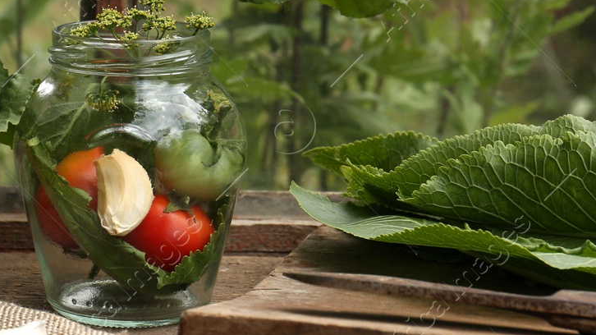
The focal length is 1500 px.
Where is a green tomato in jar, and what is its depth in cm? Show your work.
Pixel: (196, 164)
Opposite edges: (156, 154), (237, 176)
Span in pixels = sqrt((237 - 156)^2 + (176 - 154)^2) = 84 px
Actual span: about 3.8 cm
Depth = focal length * actual span / span in pixels = 1500 * 3.8 / 84 = 67.9 cm
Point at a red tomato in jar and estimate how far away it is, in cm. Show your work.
Pixel: (80, 181)
Opposite edges: (47, 238), (89, 149)
Span in pixels = sqrt((89 - 47)^2 + (238 - 149)^2) = 98 px
Actual span: about 4.4 cm
Depth = focal length * actual span / span in pixels = 1500 * 4.4 / 98 = 67.3 cm
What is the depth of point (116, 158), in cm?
66.2
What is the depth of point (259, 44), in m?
0.820
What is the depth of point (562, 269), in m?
0.620
